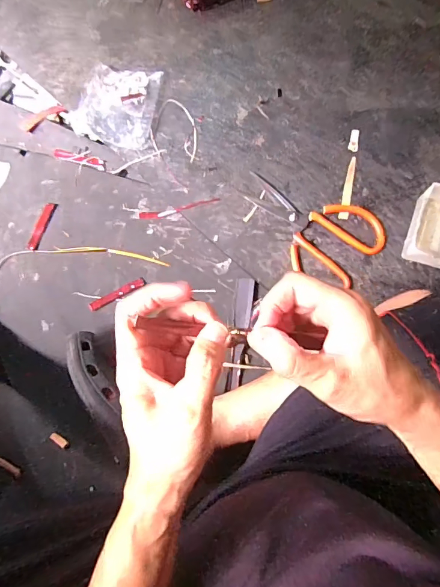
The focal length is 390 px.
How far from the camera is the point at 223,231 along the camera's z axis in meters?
0.589

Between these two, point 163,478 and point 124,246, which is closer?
point 163,478

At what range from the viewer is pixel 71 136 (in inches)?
25.30

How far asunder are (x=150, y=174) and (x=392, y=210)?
0.369 meters

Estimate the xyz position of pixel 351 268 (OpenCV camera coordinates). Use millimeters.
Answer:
(190, -36, 561)

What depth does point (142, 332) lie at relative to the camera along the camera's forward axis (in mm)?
259

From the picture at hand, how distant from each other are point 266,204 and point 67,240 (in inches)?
12.33

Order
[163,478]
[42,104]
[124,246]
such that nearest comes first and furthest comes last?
[163,478] < [124,246] < [42,104]

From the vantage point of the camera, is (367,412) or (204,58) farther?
(204,58)

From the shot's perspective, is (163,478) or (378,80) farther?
(378,80)

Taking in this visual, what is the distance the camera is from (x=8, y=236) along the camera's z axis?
61.7 cm

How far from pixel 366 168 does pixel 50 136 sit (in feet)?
1.677

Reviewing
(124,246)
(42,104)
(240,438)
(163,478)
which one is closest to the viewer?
(163,478)

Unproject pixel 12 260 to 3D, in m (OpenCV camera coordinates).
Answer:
(-0.326, -0.051, 0.607)

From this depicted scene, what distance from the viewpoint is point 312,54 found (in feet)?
1.958

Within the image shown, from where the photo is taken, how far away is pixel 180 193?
1.967 ft

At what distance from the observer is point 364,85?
1.915 ft

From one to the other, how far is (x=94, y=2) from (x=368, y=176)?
0.539 m

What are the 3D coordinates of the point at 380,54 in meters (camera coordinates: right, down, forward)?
(0.244, -0.363, 0.588)

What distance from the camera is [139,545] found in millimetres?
251

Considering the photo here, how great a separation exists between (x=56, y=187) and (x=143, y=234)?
15.9cm

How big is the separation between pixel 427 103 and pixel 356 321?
486 millimetres

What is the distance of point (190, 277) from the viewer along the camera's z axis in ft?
1.947
